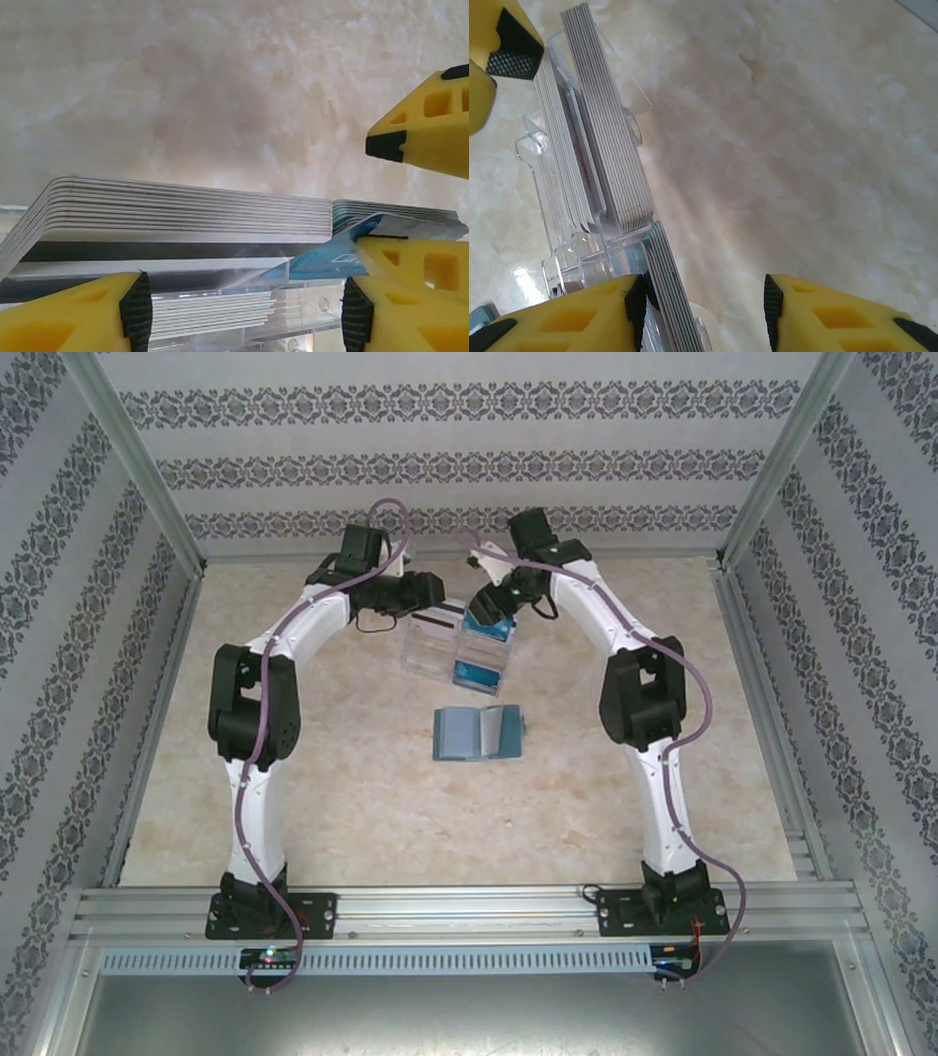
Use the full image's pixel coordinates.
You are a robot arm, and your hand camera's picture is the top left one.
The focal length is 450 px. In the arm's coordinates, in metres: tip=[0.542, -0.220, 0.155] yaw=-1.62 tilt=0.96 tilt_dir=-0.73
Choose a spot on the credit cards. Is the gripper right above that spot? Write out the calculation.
Credit cards: pixel (162, 220)
Going straight down, the gripper lands at: (166, 284)
Error right in the image ≈ -0.012 m
Error up in the image ≈ 0.015 m
Image right, in the arm's axes = (cos(yaw), sin(yaw)) = (cos(-1.62), sin(-1.62)) = (-0.049, -0.999)
Image up, in the arm's axes = (-sin(yaw), cos(yaw)) = (0.999, -0.049)
Move = error right × image right + error up × image up = -0.012 × (-0.049, -0.999) + 0.015 × (0.999, -0.049) = (0.016, 0.011) m
Goal = tip + move = (0.542, -0.220) + (0.016, 0.011) = (0.558, -0.209) m
Length of the move = √(0.016² + 0.011²) = 0.019 m
Lined up (within 0.02 m)? 0.019 < 0.02, so yes
